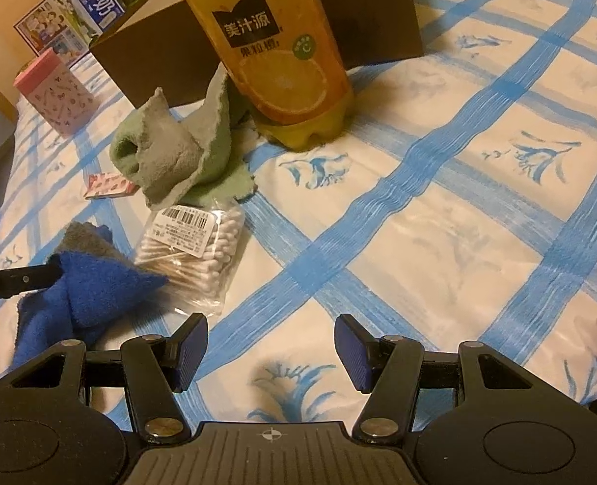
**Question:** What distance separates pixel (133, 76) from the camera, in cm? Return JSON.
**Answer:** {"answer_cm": 36.0}

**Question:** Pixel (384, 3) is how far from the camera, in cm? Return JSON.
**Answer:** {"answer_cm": 25.8}

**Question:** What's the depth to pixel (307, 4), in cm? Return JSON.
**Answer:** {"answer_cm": 20.5}

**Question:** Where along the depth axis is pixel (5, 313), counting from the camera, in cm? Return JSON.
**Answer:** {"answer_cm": 31.3}

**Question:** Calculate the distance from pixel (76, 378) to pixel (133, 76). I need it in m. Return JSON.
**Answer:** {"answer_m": 0.393}

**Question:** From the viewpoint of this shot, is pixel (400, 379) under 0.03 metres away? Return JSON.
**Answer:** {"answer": false}

